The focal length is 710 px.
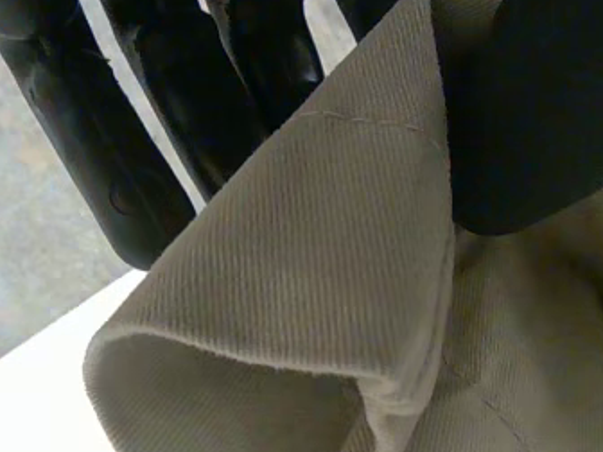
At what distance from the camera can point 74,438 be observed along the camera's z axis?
47.3 cm

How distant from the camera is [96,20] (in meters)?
0.69

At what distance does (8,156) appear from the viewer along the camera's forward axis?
697 mm

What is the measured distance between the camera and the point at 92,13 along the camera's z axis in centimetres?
68.3

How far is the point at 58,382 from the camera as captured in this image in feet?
1.90

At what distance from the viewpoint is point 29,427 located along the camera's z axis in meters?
0.53

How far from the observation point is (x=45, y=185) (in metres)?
0.71
